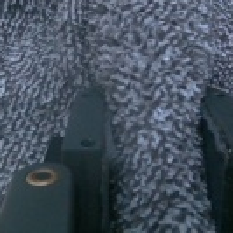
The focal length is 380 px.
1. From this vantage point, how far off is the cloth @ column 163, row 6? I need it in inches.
3.4 inches.
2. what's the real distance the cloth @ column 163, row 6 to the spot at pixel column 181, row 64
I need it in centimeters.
1.5 centimeters.
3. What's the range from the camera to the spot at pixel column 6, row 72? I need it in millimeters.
102 millimeters.
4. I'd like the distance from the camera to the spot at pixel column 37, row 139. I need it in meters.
0.096 meters.
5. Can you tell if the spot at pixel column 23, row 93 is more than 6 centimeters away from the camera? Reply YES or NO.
YES.
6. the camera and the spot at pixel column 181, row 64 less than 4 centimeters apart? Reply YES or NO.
NO.
